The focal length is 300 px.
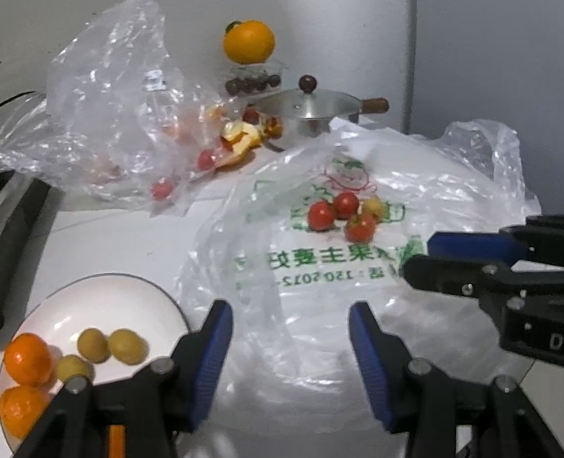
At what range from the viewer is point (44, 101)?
338mm

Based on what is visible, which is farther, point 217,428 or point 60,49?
point 60,49

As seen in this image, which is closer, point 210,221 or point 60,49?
point 210,221

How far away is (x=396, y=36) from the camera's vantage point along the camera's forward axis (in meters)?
0.71

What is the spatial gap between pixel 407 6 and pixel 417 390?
3.257 ft

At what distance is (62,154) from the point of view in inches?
12.51

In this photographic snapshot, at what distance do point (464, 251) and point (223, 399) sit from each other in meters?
0.17

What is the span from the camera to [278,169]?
11.71 inches

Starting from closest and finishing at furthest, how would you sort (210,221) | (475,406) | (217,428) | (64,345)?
(475,406), (217,428), (64,345), (210,221)

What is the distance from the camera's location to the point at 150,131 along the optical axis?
1.060 ft

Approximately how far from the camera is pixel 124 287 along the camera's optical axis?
0.707ft

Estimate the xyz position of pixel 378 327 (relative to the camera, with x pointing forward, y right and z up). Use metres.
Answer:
(0.097, 0.034, -0.034)

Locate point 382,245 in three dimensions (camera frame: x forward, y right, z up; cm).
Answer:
(27.5, 9.5, -1.5)

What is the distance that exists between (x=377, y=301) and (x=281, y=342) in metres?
0.08

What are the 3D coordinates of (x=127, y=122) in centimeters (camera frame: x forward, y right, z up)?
(31.0, -18.4, 12.8)

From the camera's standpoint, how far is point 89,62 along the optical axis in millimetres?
244

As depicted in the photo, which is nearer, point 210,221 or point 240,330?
point 240,330

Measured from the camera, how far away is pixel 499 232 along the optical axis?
0.13 meters

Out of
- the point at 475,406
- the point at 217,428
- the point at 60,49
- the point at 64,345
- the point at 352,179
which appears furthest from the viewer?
the point at 60,49

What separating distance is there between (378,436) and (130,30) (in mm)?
456

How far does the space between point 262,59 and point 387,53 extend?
0.46m

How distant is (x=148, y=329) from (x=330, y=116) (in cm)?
36.5

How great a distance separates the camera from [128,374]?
0.17 metres
